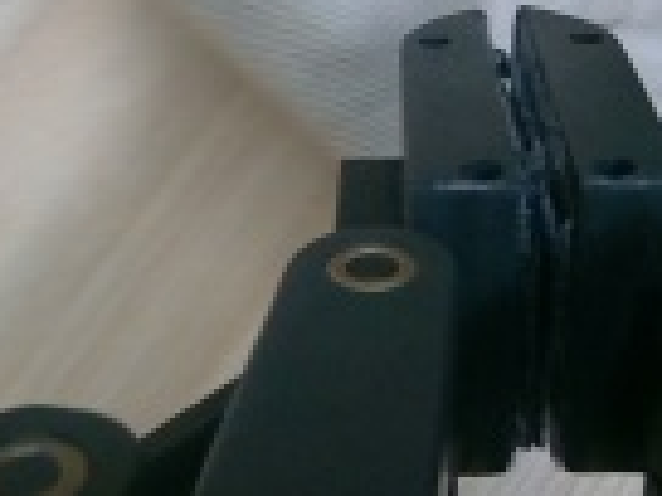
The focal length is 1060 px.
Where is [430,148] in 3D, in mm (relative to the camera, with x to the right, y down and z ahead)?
(7, -7, 75)

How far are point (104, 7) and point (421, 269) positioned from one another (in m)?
0.085

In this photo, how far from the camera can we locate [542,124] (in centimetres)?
8.2

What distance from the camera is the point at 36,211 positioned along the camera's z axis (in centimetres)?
13.6

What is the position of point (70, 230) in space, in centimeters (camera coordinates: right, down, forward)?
(-3.2, -0.3, 13.7)

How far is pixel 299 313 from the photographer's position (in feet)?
0.214

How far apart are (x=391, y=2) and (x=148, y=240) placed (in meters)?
0.049

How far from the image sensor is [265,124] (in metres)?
0.141

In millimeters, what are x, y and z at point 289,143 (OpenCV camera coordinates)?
(-5, -14, 142)

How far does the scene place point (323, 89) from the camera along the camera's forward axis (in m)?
0.110

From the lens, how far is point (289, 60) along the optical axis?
0.356ft

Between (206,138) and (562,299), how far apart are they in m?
0.075

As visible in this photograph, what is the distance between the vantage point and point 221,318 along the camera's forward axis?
0.140m

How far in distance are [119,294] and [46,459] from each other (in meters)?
0.076

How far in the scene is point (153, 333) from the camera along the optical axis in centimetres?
13.8

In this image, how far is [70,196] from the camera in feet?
0.448
